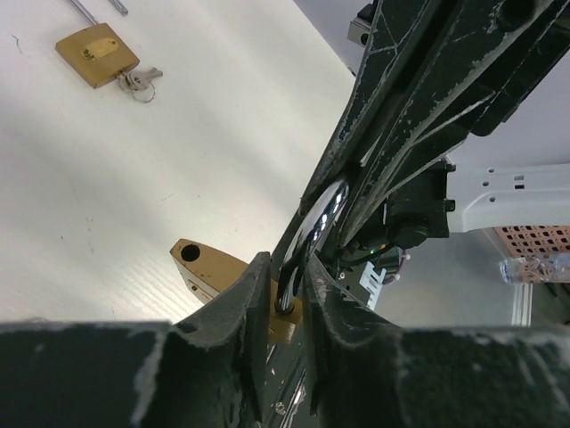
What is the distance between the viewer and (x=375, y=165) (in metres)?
0.108

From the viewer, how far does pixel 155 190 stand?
0.339 meters

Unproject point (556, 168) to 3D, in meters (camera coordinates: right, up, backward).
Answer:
(0.257, 0.043, -0.333)

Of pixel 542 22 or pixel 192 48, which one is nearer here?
pixel 542 22

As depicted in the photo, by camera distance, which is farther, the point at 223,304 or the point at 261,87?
the point at 261,87

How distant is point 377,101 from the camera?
0.105 m

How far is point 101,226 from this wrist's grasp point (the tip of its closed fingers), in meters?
0.224

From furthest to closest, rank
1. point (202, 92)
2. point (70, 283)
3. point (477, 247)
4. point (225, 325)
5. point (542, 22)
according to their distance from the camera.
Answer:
1. point (477, 247)
2. point (202, 92)
3. point (70, 283)
4. point (542, 22)
5. point (225, 325)

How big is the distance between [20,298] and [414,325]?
0.485 meters

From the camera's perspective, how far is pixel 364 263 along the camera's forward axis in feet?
1.566

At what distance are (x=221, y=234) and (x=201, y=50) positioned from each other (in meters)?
0.222

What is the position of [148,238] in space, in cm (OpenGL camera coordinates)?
(-13.3, -2.4, -32.4)

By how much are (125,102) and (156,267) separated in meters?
0.165

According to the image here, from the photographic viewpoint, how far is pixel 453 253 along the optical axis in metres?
0.644

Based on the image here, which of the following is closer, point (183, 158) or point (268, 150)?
point (183, 158)

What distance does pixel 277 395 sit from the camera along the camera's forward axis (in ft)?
1.194

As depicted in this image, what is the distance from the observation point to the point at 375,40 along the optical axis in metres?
0.102

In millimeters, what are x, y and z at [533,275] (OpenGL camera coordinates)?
(510, -131, -720)

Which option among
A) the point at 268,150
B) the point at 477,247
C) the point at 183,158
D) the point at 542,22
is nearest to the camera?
the point at 542,22

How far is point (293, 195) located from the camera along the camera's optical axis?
446 mm

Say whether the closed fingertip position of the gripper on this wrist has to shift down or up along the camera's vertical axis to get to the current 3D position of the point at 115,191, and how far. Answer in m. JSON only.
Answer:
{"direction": "up", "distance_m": 0.039}

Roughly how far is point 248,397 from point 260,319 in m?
0.024

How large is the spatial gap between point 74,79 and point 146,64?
0.074 metres

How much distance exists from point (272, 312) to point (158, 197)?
0.814 feet

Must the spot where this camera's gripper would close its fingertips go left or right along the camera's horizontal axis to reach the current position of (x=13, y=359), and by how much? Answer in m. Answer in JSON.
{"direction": "left", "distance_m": 0.024}

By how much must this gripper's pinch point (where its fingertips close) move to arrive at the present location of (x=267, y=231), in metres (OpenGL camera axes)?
(-0.025, -0.002, -0.260)

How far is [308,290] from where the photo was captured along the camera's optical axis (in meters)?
0.100
